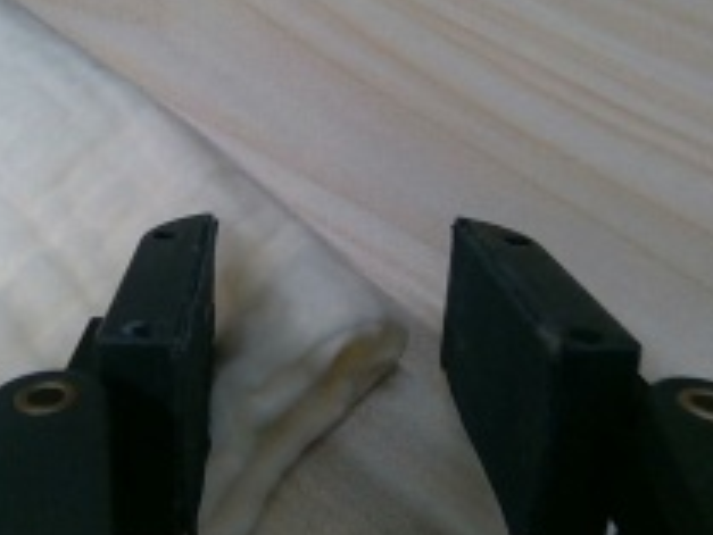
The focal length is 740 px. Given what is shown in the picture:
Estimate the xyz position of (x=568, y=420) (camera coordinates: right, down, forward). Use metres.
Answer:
(0.019, 0.014, 0.071)

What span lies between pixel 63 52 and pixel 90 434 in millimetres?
83

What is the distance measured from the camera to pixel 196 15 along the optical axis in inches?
5.72

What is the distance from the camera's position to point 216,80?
0.453 feet

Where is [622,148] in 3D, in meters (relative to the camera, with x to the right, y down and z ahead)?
(0.045, -0.021, 0.133)

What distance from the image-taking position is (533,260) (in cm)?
8.4

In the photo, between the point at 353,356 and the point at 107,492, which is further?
the point at 353,356

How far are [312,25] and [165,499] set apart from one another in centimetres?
10.3

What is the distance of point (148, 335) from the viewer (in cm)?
6.7

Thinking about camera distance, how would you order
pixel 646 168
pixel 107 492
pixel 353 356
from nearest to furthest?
pixel 107 492, pixel 353 356, pixel 646 168

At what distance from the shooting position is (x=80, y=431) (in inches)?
2.33

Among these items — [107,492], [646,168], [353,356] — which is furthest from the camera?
[646,168]

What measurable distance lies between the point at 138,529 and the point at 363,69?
0.096 meters

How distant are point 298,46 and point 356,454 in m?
0.078

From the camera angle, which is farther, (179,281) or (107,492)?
(179,281)

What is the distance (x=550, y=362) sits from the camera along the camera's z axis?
70mm

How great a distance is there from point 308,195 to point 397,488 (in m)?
0.050

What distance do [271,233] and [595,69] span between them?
7.4 centimetres

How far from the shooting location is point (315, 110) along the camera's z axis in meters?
0.135

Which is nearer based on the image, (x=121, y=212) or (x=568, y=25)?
(x=121, y=212)

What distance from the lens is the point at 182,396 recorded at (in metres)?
0.066

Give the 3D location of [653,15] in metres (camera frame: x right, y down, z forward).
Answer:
(0.055, -0.048, 0.146)

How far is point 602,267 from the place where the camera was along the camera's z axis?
12.3 centimetres
